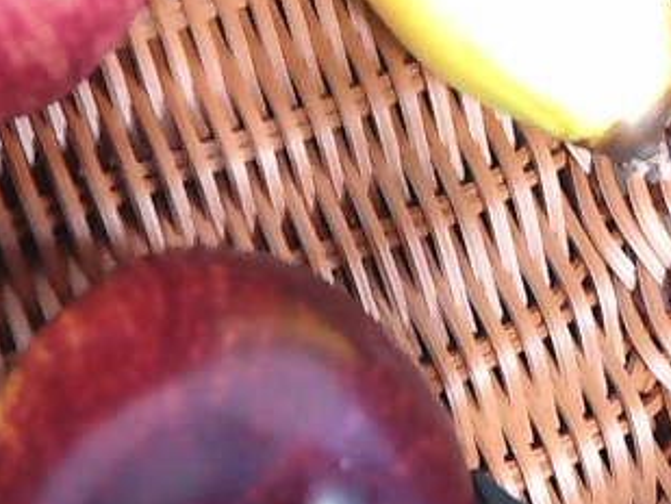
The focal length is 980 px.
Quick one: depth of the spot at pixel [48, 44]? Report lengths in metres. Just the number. 0.103
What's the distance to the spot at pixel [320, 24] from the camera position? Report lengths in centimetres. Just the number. 16.3
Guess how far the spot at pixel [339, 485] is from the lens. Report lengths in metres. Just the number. 0.095
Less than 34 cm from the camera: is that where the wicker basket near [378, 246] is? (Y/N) Y
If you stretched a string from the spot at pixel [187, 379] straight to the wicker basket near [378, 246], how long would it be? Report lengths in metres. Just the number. 0.071
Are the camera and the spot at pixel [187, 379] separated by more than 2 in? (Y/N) Y
